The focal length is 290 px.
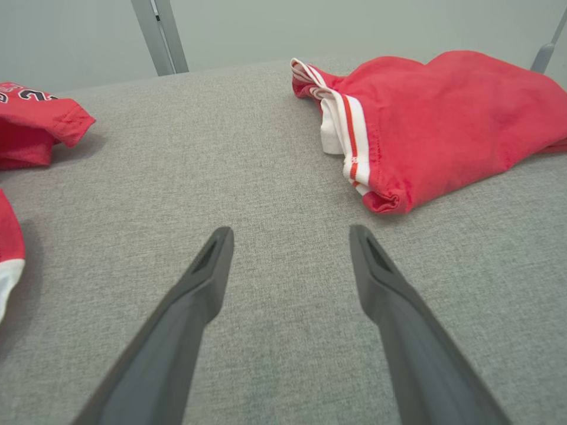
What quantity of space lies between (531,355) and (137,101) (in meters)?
0.372

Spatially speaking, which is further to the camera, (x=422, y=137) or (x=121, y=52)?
(x=121, y=52)

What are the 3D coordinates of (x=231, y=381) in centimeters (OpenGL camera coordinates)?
(-2.3, -7.6, -13.0)

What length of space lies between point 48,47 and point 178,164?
2.174ft

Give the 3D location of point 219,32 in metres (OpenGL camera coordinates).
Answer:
(-0.146, 0.411, -0.655)

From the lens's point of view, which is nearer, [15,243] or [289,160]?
[15,243]

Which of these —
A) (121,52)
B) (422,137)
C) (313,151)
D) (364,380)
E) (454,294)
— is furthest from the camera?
(121,52)

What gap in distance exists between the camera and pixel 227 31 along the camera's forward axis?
0.655m

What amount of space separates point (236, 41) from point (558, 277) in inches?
28.48

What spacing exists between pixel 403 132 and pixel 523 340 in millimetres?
131

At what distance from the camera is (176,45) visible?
2.169 feet

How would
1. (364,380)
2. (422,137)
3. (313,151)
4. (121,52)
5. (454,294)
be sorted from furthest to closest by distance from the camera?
(121,52) → (313,151) → (422,137) → (454,294) → (364,380)

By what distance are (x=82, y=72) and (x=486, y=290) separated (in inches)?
33.12

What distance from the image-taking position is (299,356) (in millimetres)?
135

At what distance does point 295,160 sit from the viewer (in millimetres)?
219

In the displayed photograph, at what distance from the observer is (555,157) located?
0.722 feet

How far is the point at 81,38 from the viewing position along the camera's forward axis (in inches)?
23.91

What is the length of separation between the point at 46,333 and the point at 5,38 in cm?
77.4

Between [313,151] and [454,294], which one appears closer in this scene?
[454,294]

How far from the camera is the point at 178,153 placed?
23.1cm

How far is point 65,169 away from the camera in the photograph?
0.738 ft

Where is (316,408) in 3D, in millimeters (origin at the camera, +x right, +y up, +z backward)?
(14, -84, -124)

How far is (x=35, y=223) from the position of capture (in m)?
0.188
